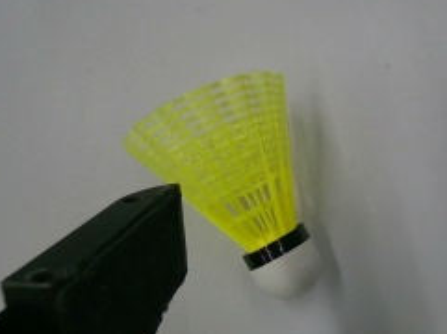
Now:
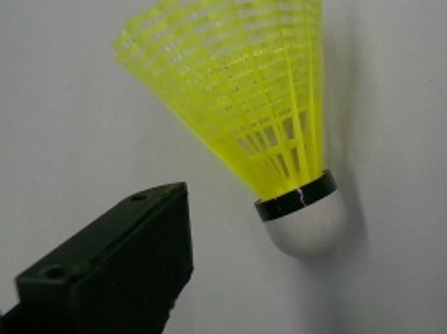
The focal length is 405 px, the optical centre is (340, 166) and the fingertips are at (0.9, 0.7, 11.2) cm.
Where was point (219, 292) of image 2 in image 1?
out of view
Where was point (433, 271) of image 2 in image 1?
[400, 300]
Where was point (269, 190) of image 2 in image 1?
[254, 243]
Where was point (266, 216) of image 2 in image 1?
[252, 265]
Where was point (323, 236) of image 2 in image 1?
[301, 277]
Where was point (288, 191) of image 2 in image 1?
[269, 243]
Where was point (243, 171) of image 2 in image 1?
[232, 230]
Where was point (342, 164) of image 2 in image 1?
[315, 217]
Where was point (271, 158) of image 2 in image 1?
[253, 218]
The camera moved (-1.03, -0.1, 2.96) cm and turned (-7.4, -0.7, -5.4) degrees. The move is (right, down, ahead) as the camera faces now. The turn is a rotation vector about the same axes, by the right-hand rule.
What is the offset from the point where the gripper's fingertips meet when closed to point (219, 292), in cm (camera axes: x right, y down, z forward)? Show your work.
Match in image 1: out of view, so can't triangulate
Estimated depth ≈ 13.9 cm
Right of the camera = (x - centre x) * depth / focal length = (219 - 340) * 13.9 / 405 = -4.2 cm
Down from the camera = (y - centre y) * depth / focal length = (292 - 166) * 13.9 / 405 = 4.3 cm
Offset = (right, down, depth) - fingertips = (-4.2, 4.3, 13.9) - (0.9, 0.7, 11.2) = (-5.1, 3.6, 2.7) cm
Between the fingers? no
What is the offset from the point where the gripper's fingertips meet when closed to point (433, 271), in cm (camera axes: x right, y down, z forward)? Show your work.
Match in image 1: (400, 300)
Lens distortion: small
Without the rotation = (400, 300) rotated by (7.4, 0.7, 5.4) degrees = (393, 249)
Disparity in x = 393 - 433 = -40 px
Pixels from centre = 393 - 340 = 53 px
Depth = (focal length * move right - pixels from centre * move ahead) / disparity = (405 * (-1.03) - 53 * 2.96) / (-40) = (-417.15 - 156.88) / (-40) = -574.03 / (-40) = 14.4 cm
Right of the camera = (x - centre x) * depth / focal length = (433 - 340) * 14.4 / 405 = 3.3 cm
Down from the camera = (y - centre y) * depth / focal length = (271 - 166) * 14.4 / 405 = 3.7 cm
Offset = (right, down, depth) - fingertips = (3.3, 3.7, 14.4) - (0.9, 0.7, 11.2) = (2.4, 3.0, 3.2) cm
Between the fingers? no
